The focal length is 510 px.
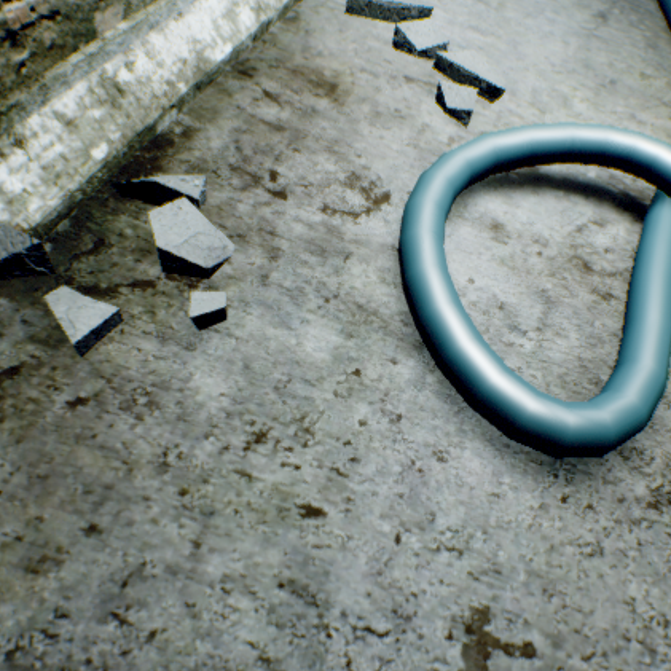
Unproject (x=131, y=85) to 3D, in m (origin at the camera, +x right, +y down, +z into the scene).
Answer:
(-0.42, -0.53, 1.18)

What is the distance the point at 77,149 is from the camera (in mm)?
1068

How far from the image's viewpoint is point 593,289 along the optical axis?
1.10 meters

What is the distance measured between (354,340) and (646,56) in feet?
6.25

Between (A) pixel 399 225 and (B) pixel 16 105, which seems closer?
(B) pixel 16 105

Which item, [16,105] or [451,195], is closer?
[16,105]

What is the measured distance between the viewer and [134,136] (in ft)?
3.85

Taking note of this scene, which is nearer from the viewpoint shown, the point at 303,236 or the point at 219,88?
the point at 303,236

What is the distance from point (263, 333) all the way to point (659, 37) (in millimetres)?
2269

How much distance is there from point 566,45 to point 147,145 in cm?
159

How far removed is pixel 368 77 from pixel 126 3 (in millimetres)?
650

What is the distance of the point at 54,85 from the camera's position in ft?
3.40

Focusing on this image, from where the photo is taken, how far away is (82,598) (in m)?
0.66

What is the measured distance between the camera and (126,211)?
1.09m

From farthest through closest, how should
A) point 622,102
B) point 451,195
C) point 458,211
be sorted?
point 622,102, point 458,211, point 451,195

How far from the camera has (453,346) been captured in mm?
849

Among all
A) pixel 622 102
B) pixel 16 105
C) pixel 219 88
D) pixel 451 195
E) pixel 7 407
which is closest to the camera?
pixel 7 407

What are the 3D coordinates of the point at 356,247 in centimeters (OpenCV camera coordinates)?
(5, -18, 110)

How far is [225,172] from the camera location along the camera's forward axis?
1.20 meters

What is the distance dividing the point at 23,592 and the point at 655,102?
2.16 m

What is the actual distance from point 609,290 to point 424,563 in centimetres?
77

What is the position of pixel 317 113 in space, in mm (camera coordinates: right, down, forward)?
(-35, -572, 1389)

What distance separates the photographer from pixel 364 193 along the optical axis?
1212 millimetres
